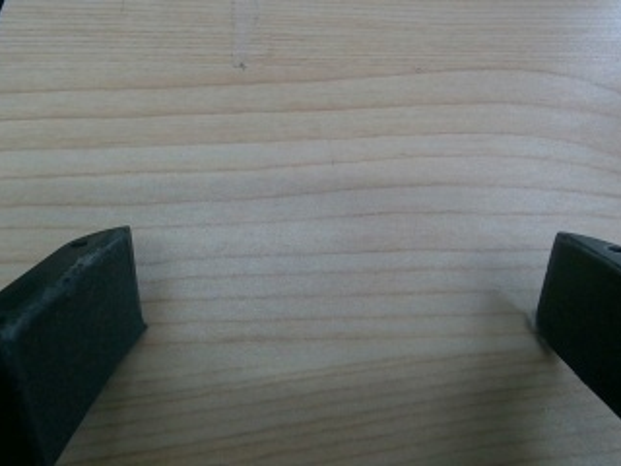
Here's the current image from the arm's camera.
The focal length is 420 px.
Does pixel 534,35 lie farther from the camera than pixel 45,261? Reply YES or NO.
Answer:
YES
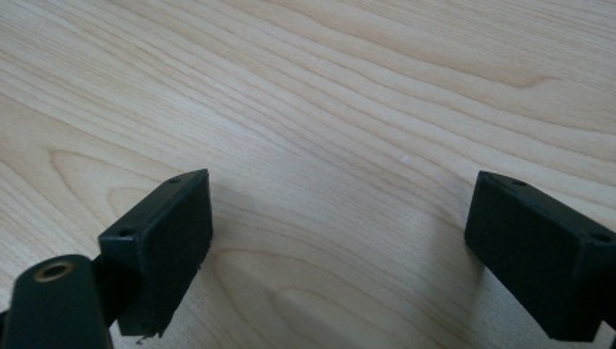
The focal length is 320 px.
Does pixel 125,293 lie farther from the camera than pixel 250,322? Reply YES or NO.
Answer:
NO
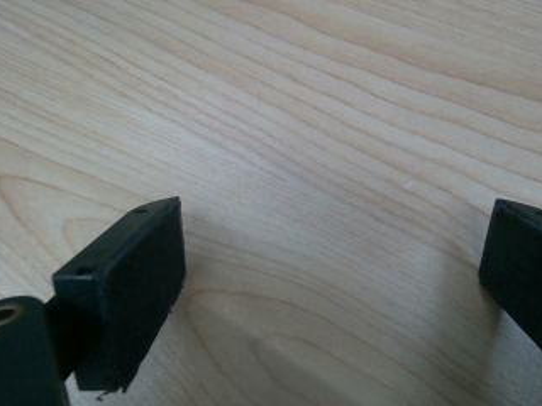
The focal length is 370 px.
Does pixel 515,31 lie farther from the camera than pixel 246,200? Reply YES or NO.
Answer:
YES
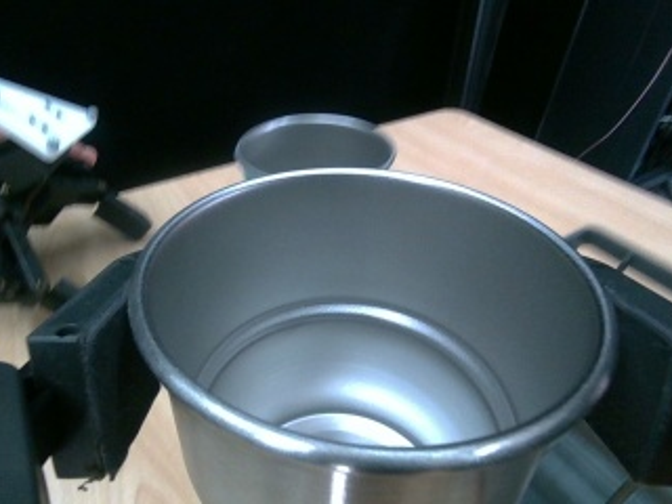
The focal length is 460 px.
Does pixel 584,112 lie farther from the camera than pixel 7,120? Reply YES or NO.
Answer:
YES
